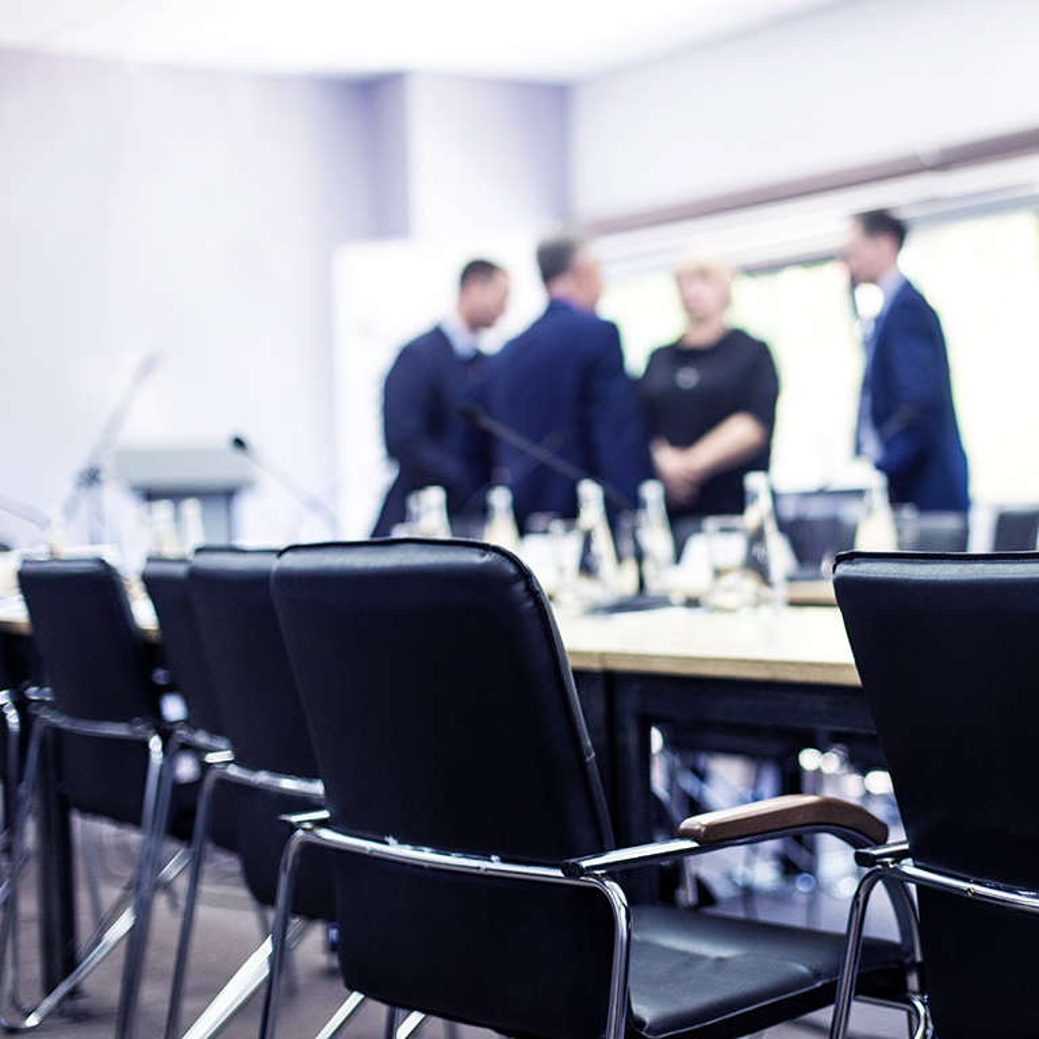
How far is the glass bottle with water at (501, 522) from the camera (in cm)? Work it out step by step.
Edges: (506, 486), (500, 546)
Real size ≈ 13.3 cm
Size in pixels = √((506 − 500)² + (546 − 486)²) = 60 px
Focal length ≈ 1500 px
Distance = focal length × real size ÷ size in pixels = 1500 × 13.3 ÷ 60 = 332.5 cm
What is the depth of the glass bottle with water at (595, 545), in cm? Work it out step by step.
Edges: (594, 480), (599, 597)
Real size ≈ 22.6 cm
Size in pixels = √((599 − 594)² + (597 − 480)²) = 117 px
Distance = focal length × real size ÷ size in pixels = 1500 × 22.6 ÷ 117 = 289.7 cm
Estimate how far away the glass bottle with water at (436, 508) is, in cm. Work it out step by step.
Edges: (429, 486), (437, 538)
Real size ≈ 11.5 cm
Size in pixels = √((437 − 429)² + (538 − 486)²) = 53 px
Distance = focal length × real size ÷ size in pixels = 1500 × 11.5 ÷ 53 = 325.5 cm
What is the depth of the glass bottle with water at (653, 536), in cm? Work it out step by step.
Edges: (645, 480), (659, 592)
Real size ≈ 24.4 cm
Size in pixels = √((659 − 645)² + (592 − 480)²) = 113 px
Distance = focal length × real size ÷ size in pixels = 1500 × 24.4 ÷ 113 = 323.9 cm
